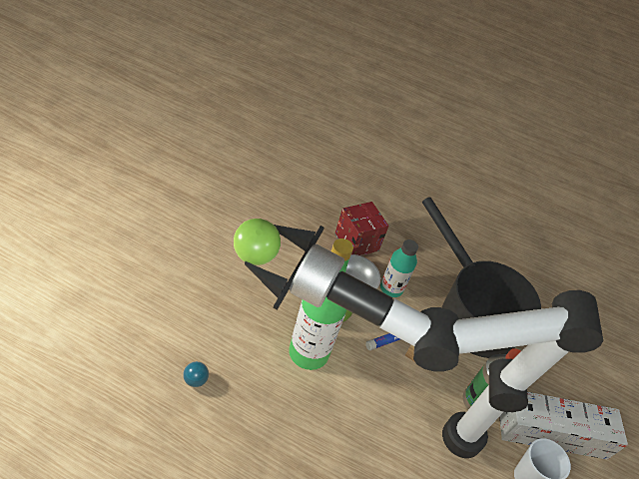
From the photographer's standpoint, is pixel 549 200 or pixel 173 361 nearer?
pixel 173 361

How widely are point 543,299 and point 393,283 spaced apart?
13.90 inches

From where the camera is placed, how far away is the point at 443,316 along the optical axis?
74.1 centimetres

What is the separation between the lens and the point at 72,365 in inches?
39.49

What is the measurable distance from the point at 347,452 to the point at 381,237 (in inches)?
17.94

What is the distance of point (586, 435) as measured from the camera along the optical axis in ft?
3.330

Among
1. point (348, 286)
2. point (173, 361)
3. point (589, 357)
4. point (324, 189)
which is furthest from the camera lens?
point (324, 189)

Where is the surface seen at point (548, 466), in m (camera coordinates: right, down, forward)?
(0.383, 0.380, 1.002)

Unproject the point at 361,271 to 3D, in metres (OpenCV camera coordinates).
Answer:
(0.088, 0.067, 1.242)

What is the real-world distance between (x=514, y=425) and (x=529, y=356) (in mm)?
254

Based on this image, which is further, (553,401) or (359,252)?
(359,252)

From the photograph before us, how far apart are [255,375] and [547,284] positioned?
688mm

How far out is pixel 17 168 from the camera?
1.269m

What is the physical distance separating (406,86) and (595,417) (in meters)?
1.060

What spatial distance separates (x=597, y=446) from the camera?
1034 millimetres

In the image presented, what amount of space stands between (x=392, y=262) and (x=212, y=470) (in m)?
0.498

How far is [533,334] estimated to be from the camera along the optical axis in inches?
29.14

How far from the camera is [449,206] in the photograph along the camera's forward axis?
4.717 ft

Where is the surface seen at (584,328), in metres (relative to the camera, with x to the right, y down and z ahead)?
(0.322, 0.108, 0.728)

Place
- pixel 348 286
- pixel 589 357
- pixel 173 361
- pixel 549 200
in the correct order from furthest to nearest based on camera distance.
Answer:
pixel 549 200, pixel 589 357, pixel 173 361, pixel 348 286

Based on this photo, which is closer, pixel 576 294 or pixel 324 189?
pixel 576 294

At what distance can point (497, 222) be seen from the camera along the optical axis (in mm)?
1431

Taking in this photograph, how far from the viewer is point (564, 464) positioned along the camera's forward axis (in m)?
0.968
